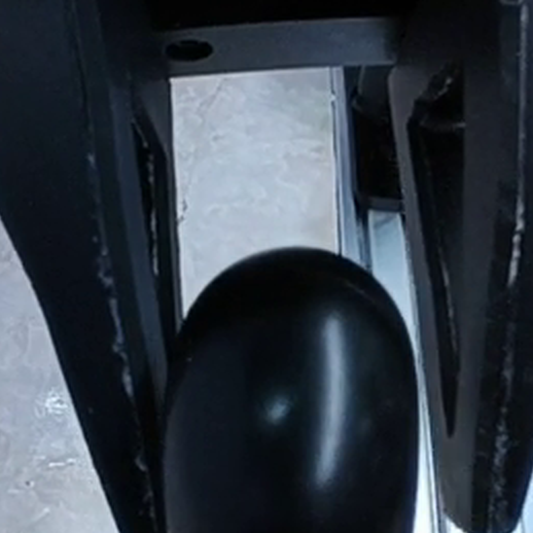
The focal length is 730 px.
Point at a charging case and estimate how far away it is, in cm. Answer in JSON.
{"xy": [285, 472], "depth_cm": 5.9}
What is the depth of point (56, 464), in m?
0.337
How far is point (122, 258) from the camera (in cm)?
6.8
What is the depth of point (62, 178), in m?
0.064
